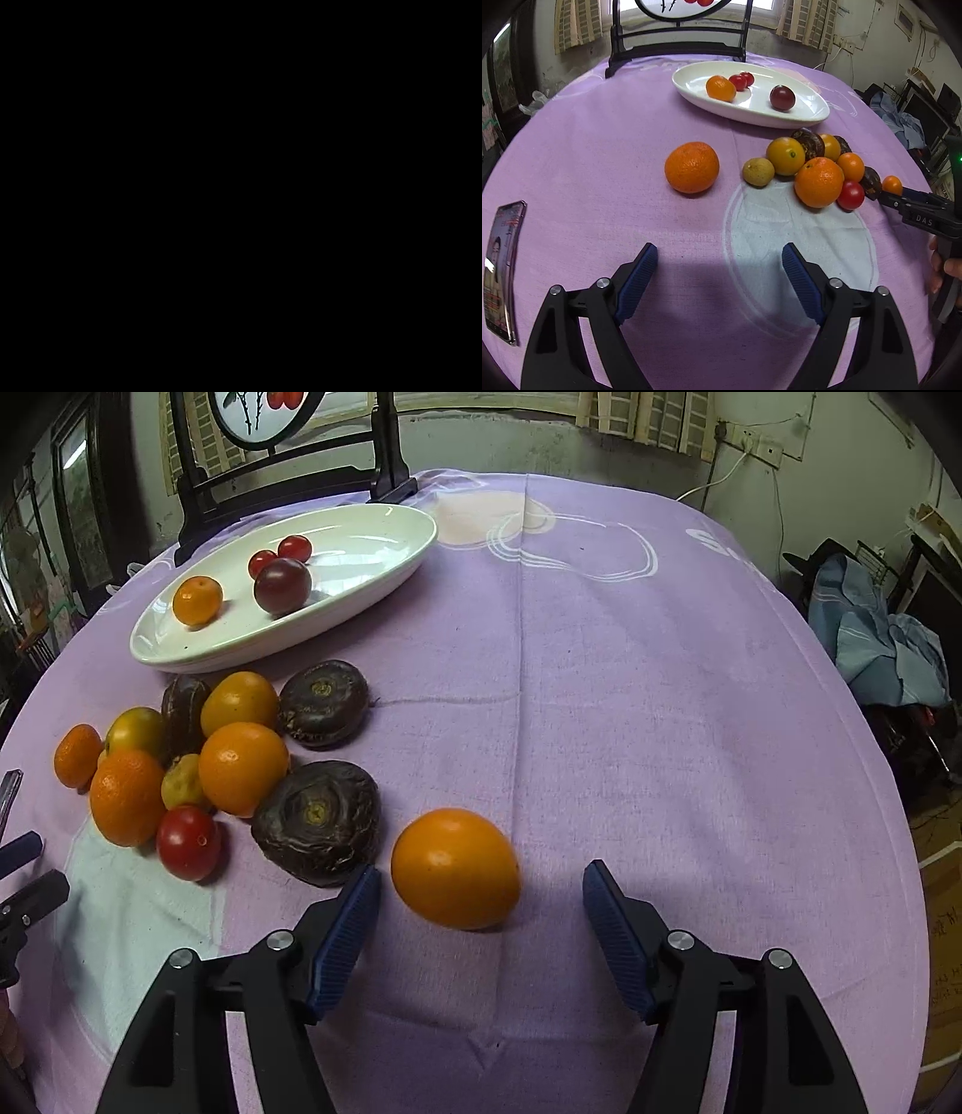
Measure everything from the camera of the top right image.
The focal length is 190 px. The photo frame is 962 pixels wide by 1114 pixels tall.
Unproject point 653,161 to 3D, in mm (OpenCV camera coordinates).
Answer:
(-64, -34, 167)

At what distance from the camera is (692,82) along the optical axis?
0.884 feet

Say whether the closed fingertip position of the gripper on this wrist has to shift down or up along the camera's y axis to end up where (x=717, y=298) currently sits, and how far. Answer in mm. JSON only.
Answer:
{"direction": "down", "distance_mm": 31}

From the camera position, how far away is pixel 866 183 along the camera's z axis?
0.546 ft

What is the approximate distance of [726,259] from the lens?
0.404 feet

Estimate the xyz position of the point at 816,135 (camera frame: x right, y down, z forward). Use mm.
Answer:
(101, -64, 165)

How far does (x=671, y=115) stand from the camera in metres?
0.218

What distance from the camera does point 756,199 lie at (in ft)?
0.512

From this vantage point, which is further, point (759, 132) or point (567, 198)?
point (759, 132)

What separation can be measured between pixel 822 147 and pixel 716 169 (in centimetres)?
11.4

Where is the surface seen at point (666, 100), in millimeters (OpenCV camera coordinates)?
(-78, -146, 241)

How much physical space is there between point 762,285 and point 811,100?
319 mm

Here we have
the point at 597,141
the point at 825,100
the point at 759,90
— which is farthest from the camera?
the point at 825,100

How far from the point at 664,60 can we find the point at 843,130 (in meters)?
0.452

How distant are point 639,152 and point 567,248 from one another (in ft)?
0.384

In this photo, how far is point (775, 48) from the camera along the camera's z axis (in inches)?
31.25

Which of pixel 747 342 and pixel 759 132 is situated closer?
pixel 747 342

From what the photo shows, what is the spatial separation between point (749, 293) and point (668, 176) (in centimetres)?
10.3

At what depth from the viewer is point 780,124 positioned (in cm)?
18.6

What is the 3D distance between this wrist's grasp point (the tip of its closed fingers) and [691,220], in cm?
2.8

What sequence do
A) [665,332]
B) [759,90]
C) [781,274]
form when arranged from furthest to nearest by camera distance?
[759,90], [781,274], [665,332]

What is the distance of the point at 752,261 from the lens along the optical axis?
0.124m

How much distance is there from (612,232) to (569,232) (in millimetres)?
44

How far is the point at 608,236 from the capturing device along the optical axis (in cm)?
12.1

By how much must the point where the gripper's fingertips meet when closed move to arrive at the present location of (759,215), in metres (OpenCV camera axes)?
(0.033, -0.021, 0.017)

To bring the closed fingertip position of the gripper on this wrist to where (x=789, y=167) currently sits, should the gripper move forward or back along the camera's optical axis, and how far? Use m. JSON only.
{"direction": "forward", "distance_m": 0.020}

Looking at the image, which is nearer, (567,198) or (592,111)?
(567,198)
